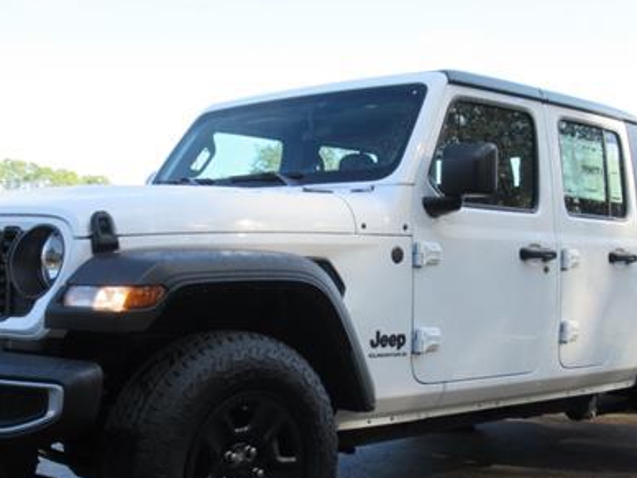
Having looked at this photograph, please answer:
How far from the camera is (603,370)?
4864 millimetres

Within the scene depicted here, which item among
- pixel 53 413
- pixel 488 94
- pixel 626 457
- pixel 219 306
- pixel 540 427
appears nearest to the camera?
pixel 53 413

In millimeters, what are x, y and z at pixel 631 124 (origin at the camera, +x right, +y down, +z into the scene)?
(1762, -645, 5484)

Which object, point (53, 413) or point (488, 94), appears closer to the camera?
point (53, 413)

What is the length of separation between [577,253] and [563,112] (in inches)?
29.3

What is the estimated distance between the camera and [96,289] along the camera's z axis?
283 cm

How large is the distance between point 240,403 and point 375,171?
1296mm

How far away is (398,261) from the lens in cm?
378

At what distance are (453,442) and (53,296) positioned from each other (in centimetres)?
410

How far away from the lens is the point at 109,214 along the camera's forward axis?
301 centimetres

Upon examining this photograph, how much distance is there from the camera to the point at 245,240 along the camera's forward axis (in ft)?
10.7

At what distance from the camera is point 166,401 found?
2.89 metres

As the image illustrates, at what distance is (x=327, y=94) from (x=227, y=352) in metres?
1.81

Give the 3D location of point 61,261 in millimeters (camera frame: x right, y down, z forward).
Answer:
(-815, 73, 3001)

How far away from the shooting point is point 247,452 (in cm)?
317

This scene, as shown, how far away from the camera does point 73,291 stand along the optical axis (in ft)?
9.39

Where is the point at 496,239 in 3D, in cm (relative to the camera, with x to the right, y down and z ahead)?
(79, 0, 425)

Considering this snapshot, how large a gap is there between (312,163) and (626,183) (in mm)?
1977

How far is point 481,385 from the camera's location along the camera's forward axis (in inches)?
163

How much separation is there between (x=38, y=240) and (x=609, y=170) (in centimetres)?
329

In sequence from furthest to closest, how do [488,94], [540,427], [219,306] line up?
[540,427] → [488,94] → [219,306]

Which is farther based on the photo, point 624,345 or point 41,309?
point 624,345

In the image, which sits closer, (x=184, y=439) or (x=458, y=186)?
(x=184, y=439)
